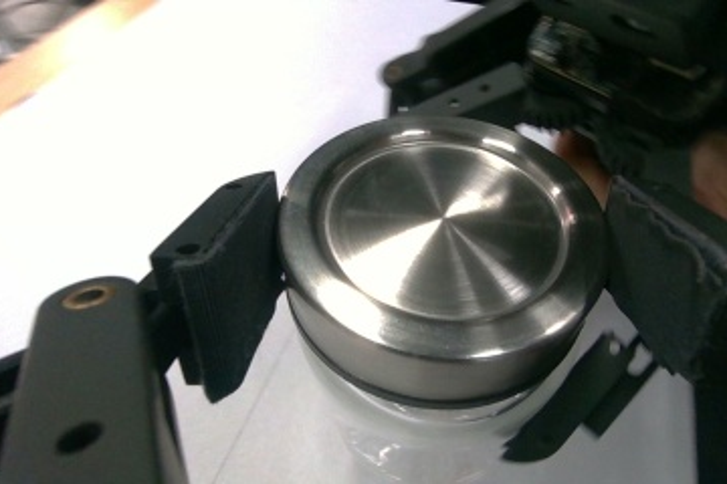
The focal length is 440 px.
Wider than 10 cm? I mean the lid. Answer: No
From this vantage point, how far off is the lid? A rough figure will do. Answer: 10 cm
